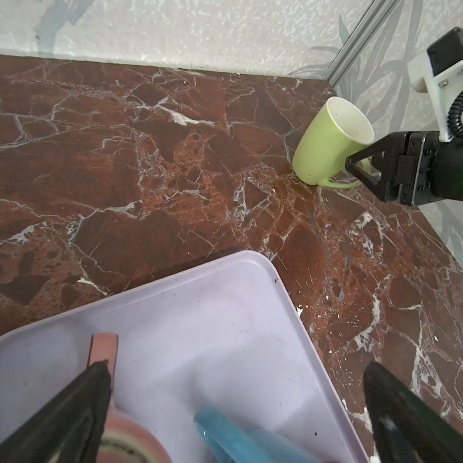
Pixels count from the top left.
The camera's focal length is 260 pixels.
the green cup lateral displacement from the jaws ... Right: 13 centimetres.
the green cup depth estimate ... 34 centimetres.
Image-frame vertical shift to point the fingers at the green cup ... Up.
